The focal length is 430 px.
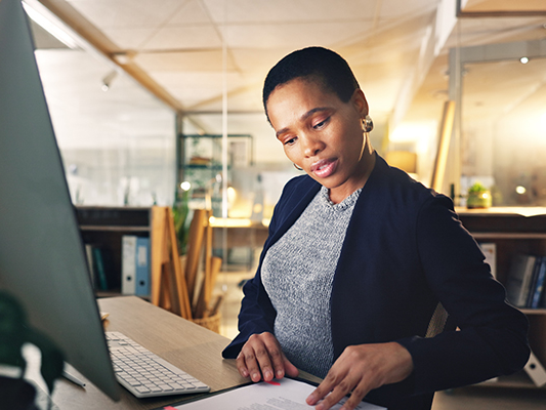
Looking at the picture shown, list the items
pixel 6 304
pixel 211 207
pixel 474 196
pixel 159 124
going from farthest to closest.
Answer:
pixel 159 124 → pixel 211 207 → pixel 474 196 → pixel 6 304

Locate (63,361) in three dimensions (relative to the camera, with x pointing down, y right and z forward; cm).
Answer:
(11, -14, 29)

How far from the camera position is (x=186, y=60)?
4.32 meters

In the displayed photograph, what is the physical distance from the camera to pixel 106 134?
4771 mm

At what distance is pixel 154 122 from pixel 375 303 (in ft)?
15.8

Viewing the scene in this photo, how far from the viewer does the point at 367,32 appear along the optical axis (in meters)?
3.88

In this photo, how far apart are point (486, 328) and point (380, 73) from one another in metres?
4.31

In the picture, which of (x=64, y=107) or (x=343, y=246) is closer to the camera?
(x=343, y=246)

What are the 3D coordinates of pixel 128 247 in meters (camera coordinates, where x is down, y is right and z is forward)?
(0.28, -0.96, 2.82)

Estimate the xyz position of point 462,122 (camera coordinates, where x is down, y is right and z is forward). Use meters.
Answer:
(-0.75, 1.73, 4.03)

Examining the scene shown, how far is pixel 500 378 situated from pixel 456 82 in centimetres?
240

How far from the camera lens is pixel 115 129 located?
4.90m

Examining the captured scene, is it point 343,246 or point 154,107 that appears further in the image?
point 154,107

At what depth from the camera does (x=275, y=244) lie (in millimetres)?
1058

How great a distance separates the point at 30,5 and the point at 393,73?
3513 mm

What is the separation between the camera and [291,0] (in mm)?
3312

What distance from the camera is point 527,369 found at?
272cm

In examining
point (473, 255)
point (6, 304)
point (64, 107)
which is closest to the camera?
point (6, 304)

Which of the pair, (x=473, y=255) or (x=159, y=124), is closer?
(x=473, y=255)

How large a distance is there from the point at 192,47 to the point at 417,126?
132 inches

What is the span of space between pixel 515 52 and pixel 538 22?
32cm

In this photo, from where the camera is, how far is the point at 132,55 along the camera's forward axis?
4.28 m

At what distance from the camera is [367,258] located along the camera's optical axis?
846mm
